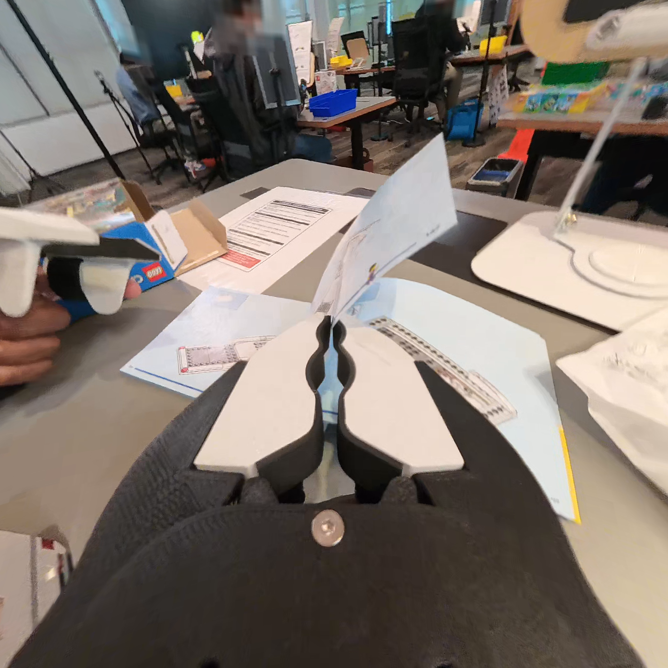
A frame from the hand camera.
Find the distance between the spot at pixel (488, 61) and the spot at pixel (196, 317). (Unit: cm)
My estimate is 401.6 cm.
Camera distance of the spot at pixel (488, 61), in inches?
I'd estimate 109.1 in.
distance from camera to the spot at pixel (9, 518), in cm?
Approximately 18.2 cm.
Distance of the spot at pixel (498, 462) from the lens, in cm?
That's 6.5 cm.
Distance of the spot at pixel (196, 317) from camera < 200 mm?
no
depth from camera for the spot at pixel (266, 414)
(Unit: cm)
Looks like 7.6 cm.
